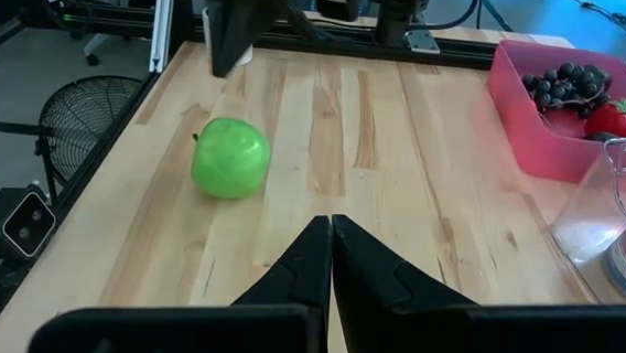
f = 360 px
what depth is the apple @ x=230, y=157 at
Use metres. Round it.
0.33 metres from the camera.

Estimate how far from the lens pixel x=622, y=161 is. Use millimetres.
Estimated at 346 millimetres.

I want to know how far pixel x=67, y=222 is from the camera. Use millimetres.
The depth is 333 millimetres.

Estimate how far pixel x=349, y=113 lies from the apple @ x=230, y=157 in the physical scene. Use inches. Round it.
roughly 9 inches

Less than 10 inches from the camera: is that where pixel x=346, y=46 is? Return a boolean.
False

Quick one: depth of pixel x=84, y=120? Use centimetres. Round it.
Estimated at 102 centimetres.

